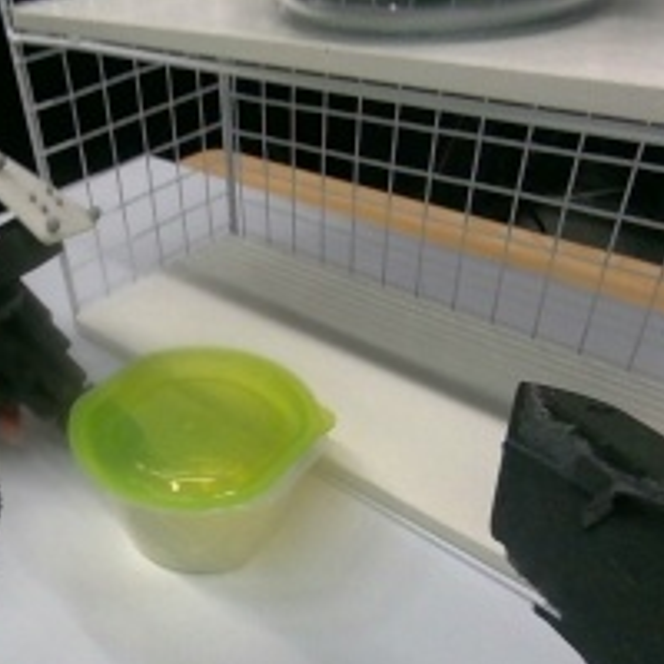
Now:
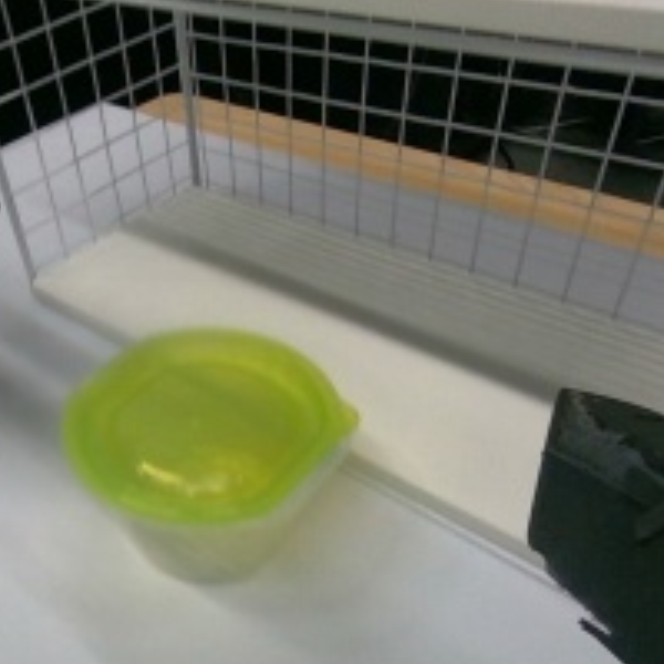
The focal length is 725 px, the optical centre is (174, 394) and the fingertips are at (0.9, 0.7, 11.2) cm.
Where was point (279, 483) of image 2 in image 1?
[258, 479]
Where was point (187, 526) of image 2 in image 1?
[171, 510]
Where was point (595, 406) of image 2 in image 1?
[551, 399]
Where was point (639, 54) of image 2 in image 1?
[648, 125]
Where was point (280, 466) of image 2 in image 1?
[260, 466]
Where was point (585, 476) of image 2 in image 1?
[540, 466]
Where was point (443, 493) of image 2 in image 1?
[418, 503]
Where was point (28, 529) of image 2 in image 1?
[47, 528]
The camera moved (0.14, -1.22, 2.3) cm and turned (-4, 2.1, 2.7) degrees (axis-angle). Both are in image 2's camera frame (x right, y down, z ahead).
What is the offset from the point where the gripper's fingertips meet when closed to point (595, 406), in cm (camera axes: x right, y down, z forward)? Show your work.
Match in image 1: (551, 399)
Lens distortion: small
Corrected for the turn = (551, 399) rotated by (4, -2.1, -2.7) degrees = (517, 332)
Shift in x = 517 - 595 = -78 px
Pixels from centre = 517 - 174 = 343 px
Depth = (focal length * move right - pixels from centre * move ahead) / shift = (725 * 0.14 - 343 * 2.3) / (-78) = (101.5 - 788.9) / (-78) = -687.4 / (-78) = 8.8 cm
Right of the camera = (x - centre x) * depth / focal length = (595 - 174) * 8.8 / 725 = 5.1 cm
Down from the camera = (y - centre y) * depth / focal length = (406 - 394) * 8.8 / 725 = 0.1 cm
Offset = (right, down, depth) - fingertips = (5.1, 0.1, 8.8) - (0.9, 0.7, 11.2) = (4.2, -0.6, -2.4) cm
If I closed now, would that point be between the fingertips? maybe
